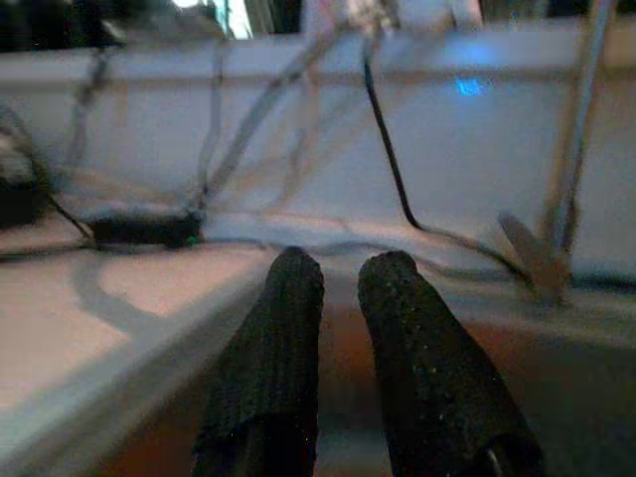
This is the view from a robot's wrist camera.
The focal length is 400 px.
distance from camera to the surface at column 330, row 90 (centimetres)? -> The surface at column 330, row 90 sits about 39.8 centimetres away.
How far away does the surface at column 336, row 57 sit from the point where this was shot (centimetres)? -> Roughly 38.5 centimetres.
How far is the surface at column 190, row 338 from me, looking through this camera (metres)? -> Depth: 0.270 metres.
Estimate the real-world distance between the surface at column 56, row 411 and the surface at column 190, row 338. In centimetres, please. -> approx 8.5 centimetres
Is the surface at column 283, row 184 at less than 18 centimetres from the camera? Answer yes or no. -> No.
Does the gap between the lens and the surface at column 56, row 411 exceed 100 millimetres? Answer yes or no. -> Yes.
